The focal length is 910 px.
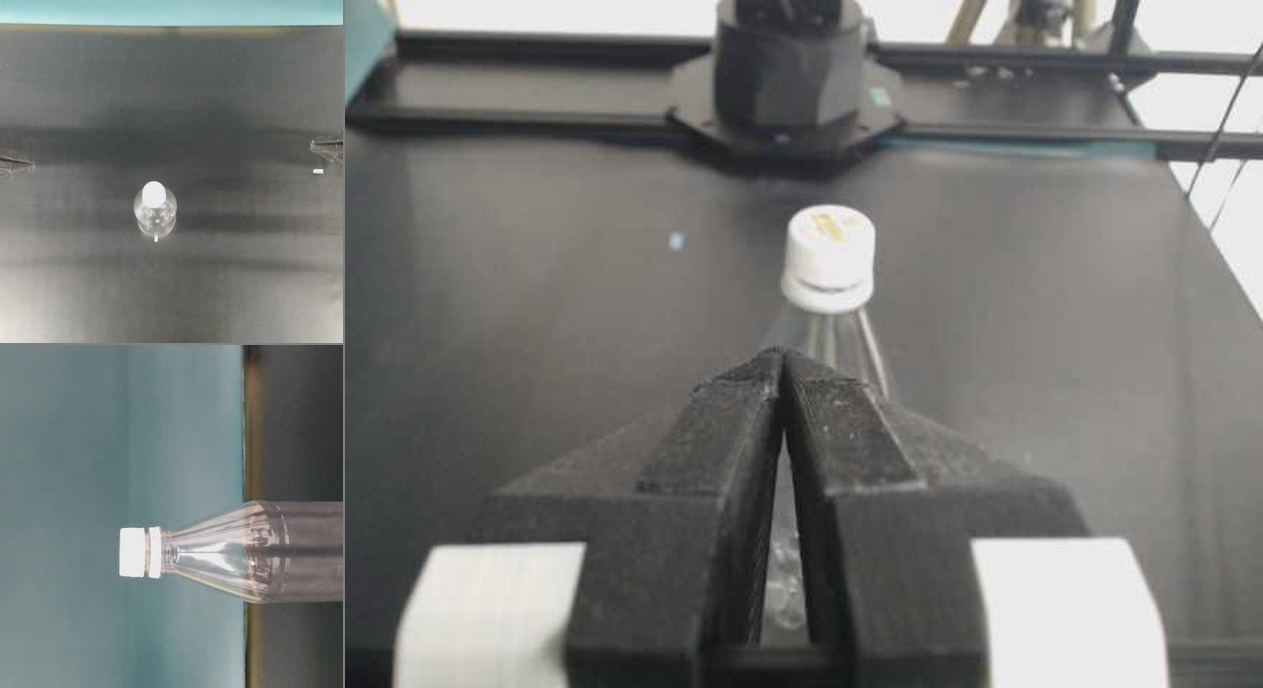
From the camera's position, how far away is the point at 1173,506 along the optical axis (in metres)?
0.384

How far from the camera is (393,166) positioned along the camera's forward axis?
0.634 metres

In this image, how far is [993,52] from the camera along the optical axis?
2.473 feet

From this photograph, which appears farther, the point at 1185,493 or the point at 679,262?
the point at 679,262

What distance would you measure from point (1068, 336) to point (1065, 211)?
0.145 m

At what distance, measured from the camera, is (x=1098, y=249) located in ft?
1.829

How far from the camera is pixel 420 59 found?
769mm

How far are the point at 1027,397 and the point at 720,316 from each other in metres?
0.165

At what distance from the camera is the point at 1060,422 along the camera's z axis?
426mm

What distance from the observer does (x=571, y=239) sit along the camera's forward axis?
0.557 metres

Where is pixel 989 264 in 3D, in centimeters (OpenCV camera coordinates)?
(12.0, -4.4, 54.1)

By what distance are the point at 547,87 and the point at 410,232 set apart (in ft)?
0.703

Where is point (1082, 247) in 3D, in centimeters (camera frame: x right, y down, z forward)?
(18.2, -5.6, 56.0)

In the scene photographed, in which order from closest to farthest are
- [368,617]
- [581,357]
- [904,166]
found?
[368,617] < [581,357] < [904,166]

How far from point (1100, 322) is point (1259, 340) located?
8.3 centimetres

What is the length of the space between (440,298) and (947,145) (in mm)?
377

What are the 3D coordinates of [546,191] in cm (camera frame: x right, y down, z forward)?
(-16.1, -9.8, 60.8)

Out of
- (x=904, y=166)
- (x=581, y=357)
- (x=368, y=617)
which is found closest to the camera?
(x=368, y=617)

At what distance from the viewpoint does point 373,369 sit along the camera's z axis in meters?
0.452

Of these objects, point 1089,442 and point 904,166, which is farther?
point 904,166

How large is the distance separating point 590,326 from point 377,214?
0.198 meters

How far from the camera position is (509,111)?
67.8 cm

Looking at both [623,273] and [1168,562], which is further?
[623,273]
